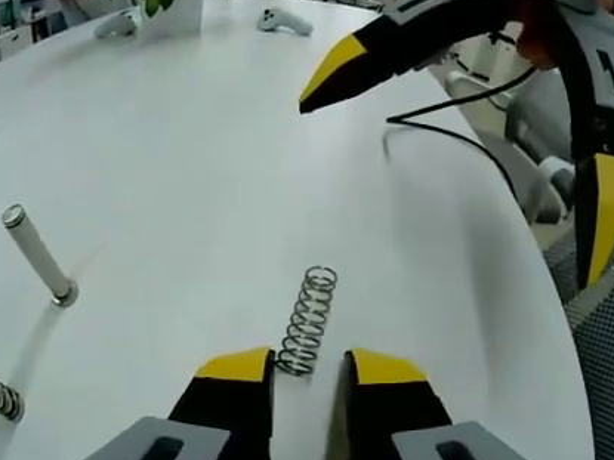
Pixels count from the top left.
The distance from the camera to the spring at (x=308, y=321) is 14 cm.
The distance from the camera to the spot at (x=441, y=266) is 17 cm.
From the viewpoint of this photo, the spot at (x=398, y=255) is 17 cm away.
In this image, the depth of the spot at (x=270, y=95) is roughly 31 cm.
From where the picture was taken, the spot at (x=240, y=139) is about 24 cm away.
